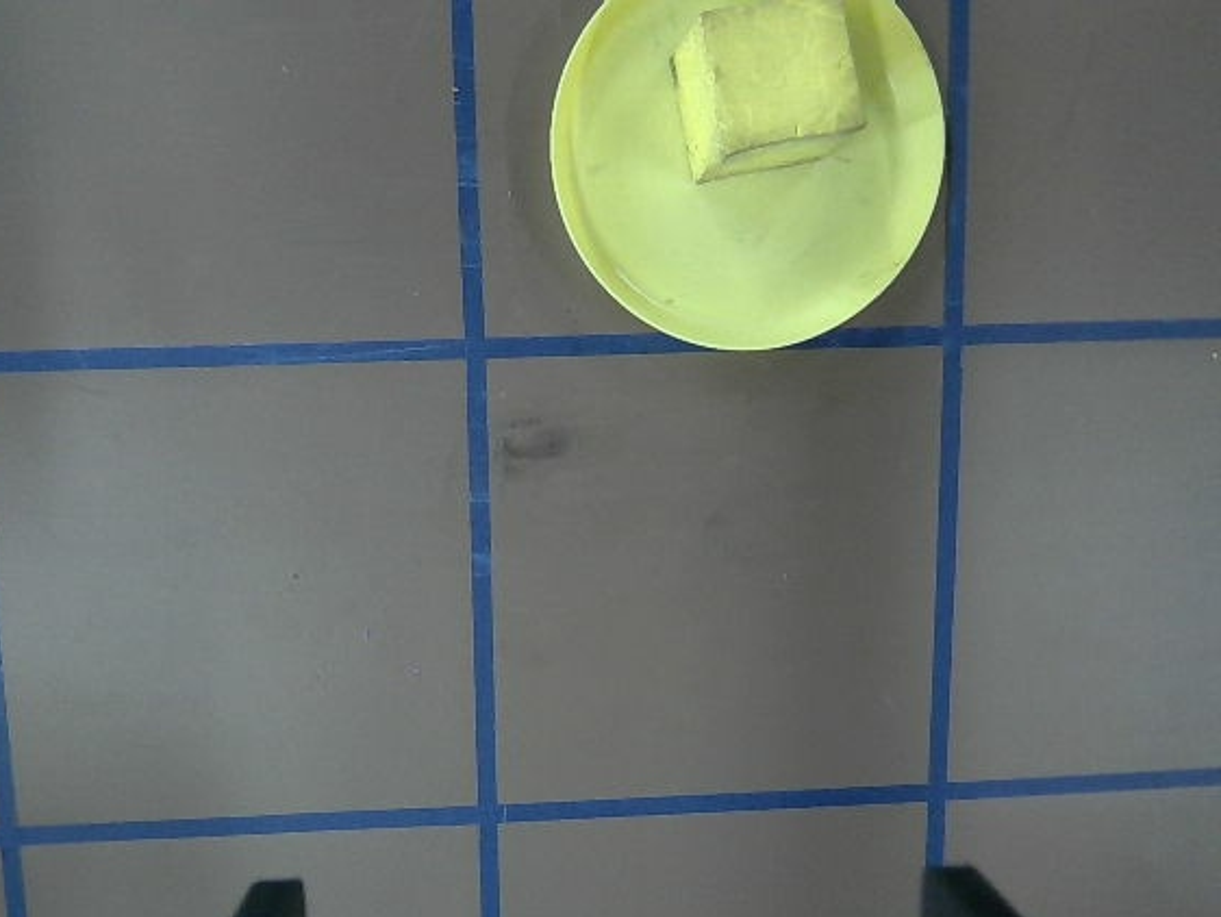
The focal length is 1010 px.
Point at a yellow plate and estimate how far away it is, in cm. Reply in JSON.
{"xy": [700, 261], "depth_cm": 48.6}
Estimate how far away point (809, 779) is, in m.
0.534
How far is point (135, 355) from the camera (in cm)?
48.4
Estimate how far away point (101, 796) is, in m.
0.515
